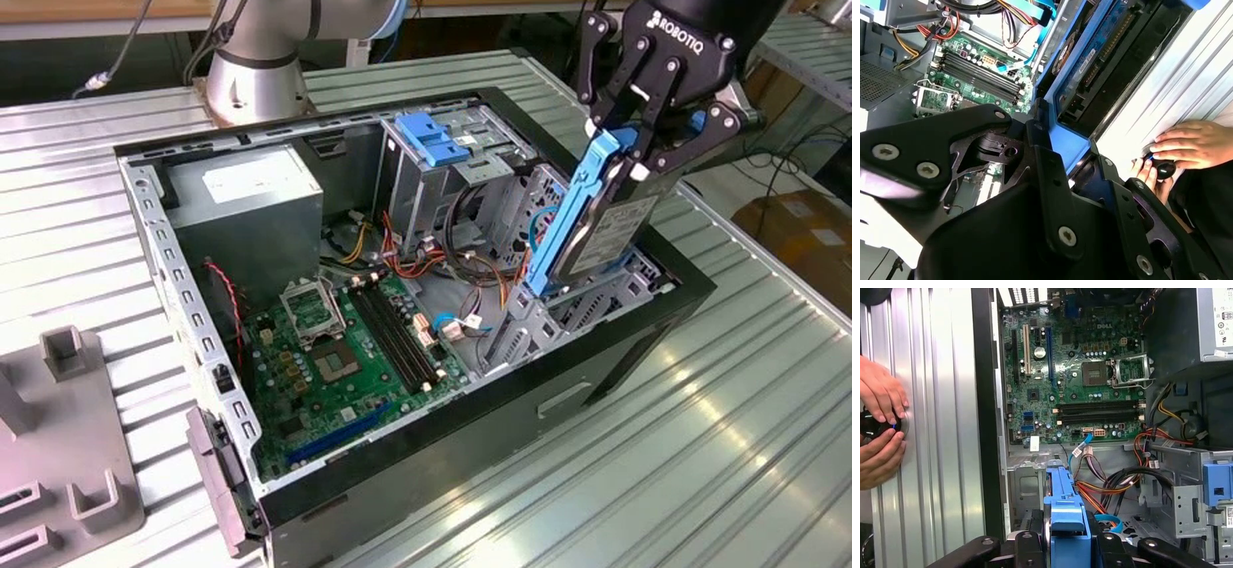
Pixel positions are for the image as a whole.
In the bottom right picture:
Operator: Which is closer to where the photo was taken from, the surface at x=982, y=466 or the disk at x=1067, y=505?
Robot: Pretty sure it's the disk at x=1067, y=505.
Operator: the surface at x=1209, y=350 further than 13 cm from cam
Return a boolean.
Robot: true
